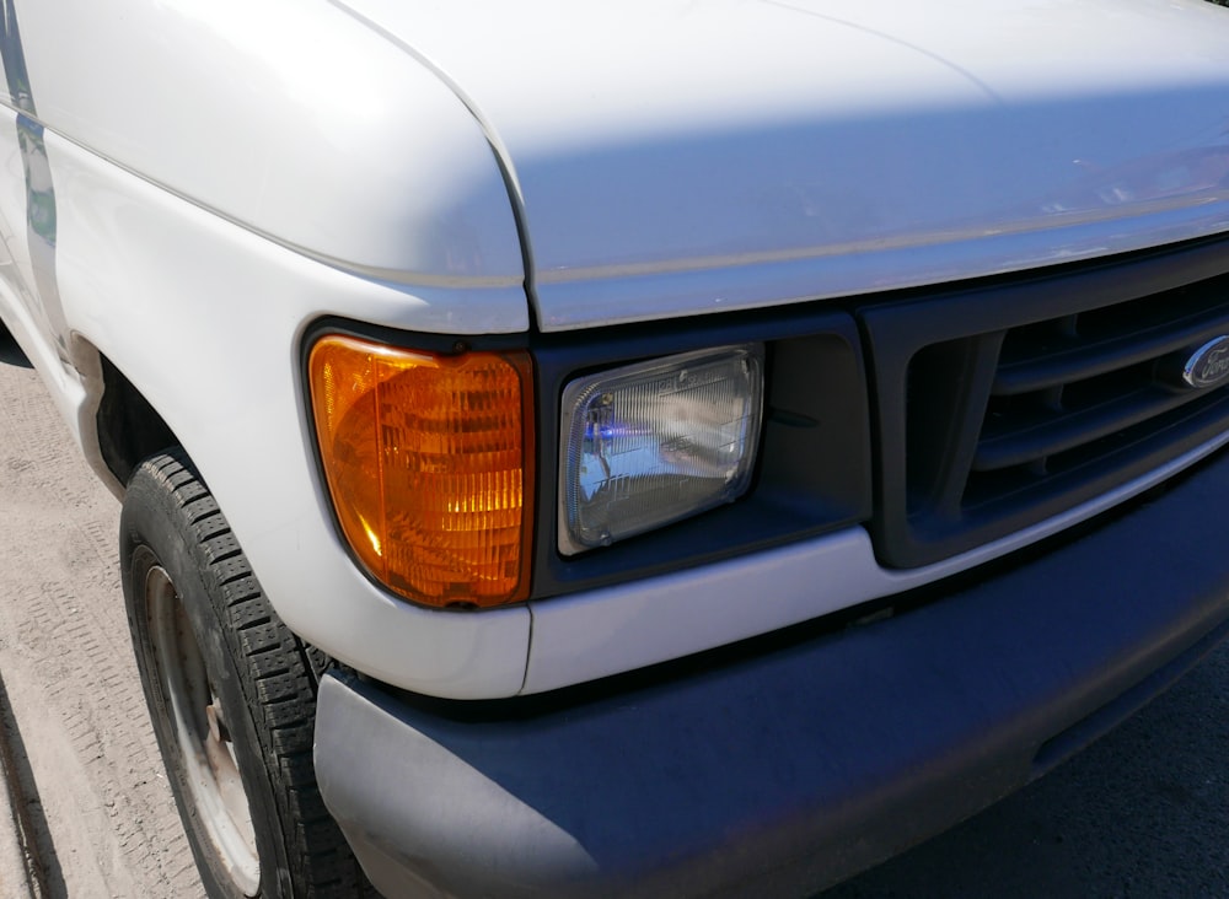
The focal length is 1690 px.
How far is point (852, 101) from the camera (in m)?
1.420
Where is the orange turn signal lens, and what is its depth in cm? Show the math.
Location: (429, 467)
Edges: (370, 342), (495, 604)
Apparent size = sqrt((495 - 370)**2 + (604 - 342)**2) = 290 px
Actual size ~ 23.0 cm
Distance from the camera = focal length * actual size / apparent size = 1690 * 23.0 / 290 = 134.0 cm
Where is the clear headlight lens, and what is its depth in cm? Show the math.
Location: (658, 442)
Edges: (559, 513), (761, 366)
Apparent size = sqrt((761 - 559)**2 + (513 - 366)**2) = 250 px
Actual size ~ 20.7 cm
Distance from the camera = focal length * actual size / apparent size = 1690 * 20.7 / 250 = 139.9 cm
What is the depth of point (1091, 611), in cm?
161.9
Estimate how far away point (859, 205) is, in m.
1.398
